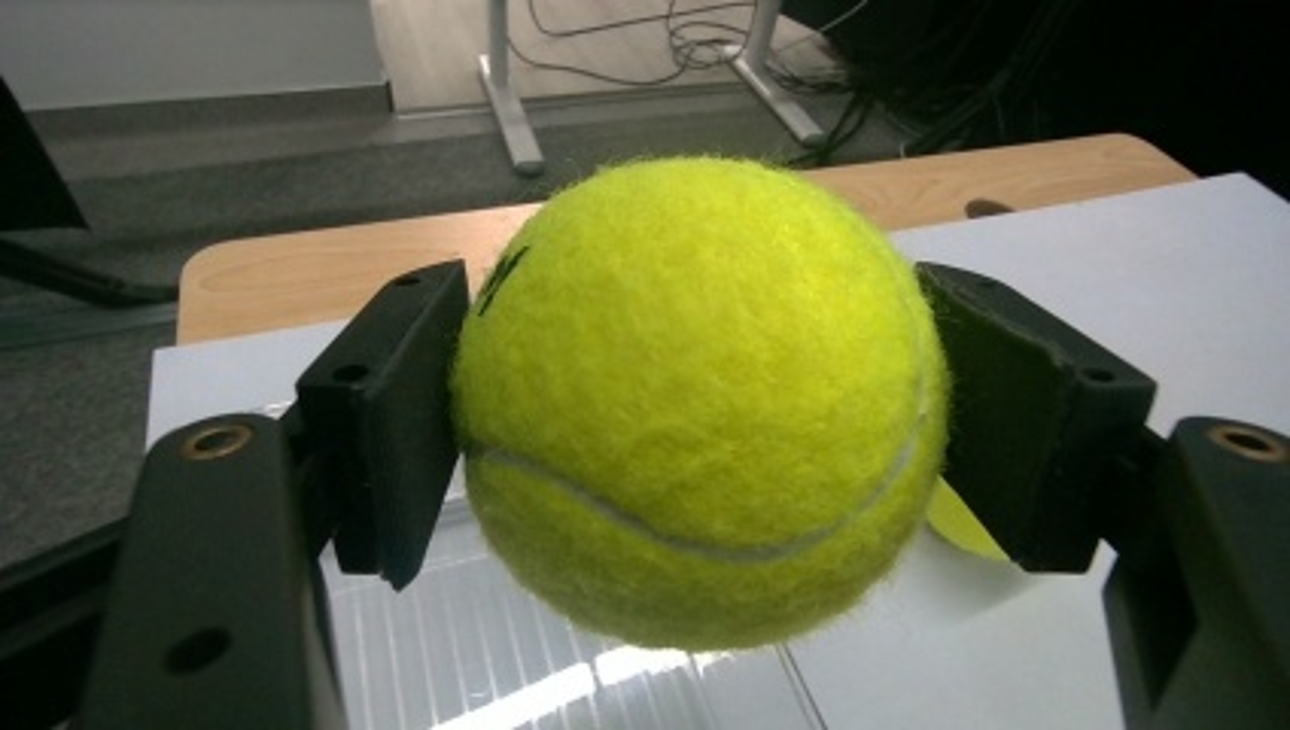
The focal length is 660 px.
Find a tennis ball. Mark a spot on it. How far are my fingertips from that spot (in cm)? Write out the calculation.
Where the fingertips would meet: at (673, 336), depth ≈ 10.8 cm
Tennis ball: at (701, 378), depth ≈ 7.4 cm
Forward = object depth - fingertip depth = 7.4 - 10.8 = -3.4 cm
Right of the fingertips ≈ 0.2 cm
Down from the fingertips ≈ 0.6 cm
Distance = sqrt(forward^2 + right^2 + down^2) = sqrt((-3.4)^2 + 0.2^2 + 0.6^2) = 3.5 cm
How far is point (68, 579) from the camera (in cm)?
6.6
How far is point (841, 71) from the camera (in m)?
2.061
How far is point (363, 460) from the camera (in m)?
0.077
